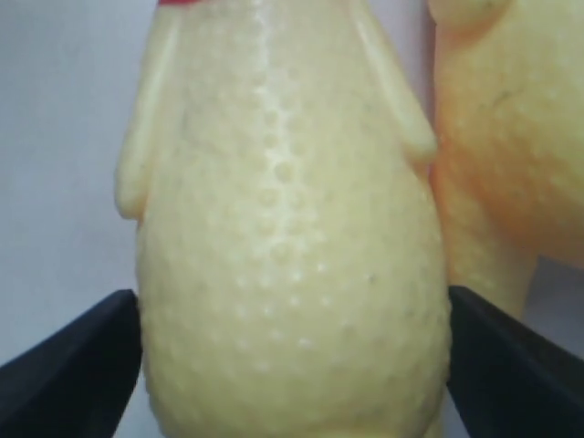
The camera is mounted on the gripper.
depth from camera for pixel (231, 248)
8.2 centimetres
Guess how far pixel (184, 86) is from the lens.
9.6 centimetres
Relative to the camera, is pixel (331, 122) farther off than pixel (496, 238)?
No
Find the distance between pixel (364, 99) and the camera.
9.4 centimetres
